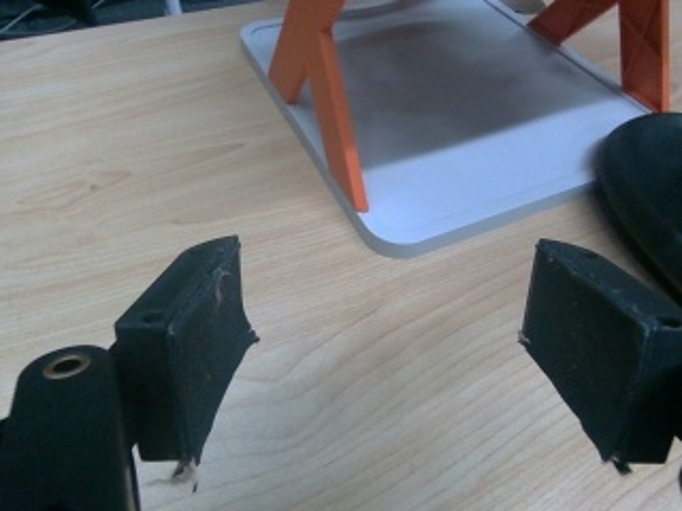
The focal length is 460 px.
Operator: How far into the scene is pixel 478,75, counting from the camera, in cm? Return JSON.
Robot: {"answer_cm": 34.8}
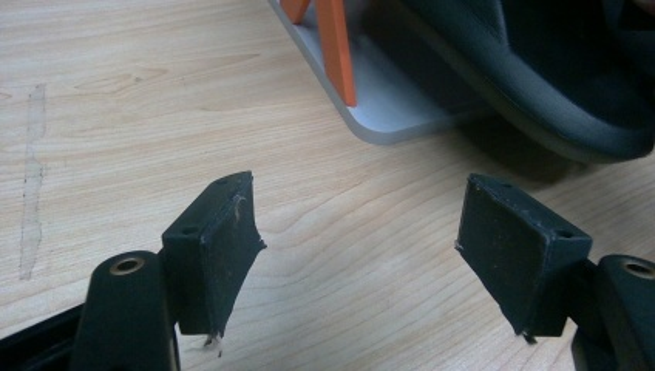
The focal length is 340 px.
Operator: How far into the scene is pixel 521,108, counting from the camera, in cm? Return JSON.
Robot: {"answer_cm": 15.2}
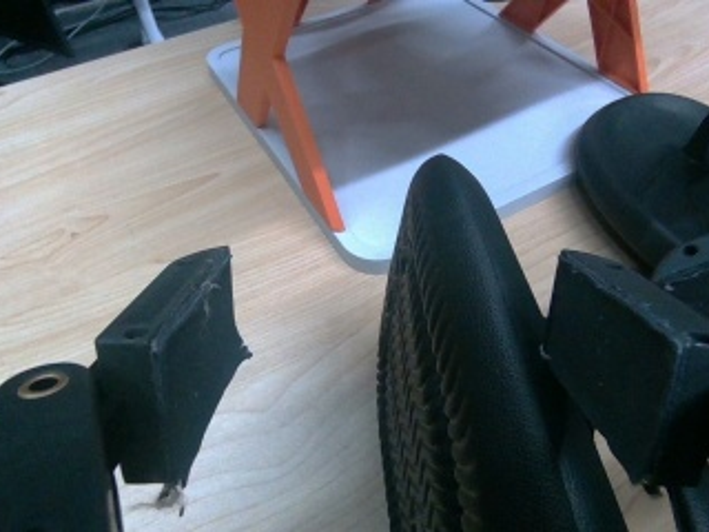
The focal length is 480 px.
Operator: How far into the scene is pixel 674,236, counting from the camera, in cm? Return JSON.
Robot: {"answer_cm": 23.1}
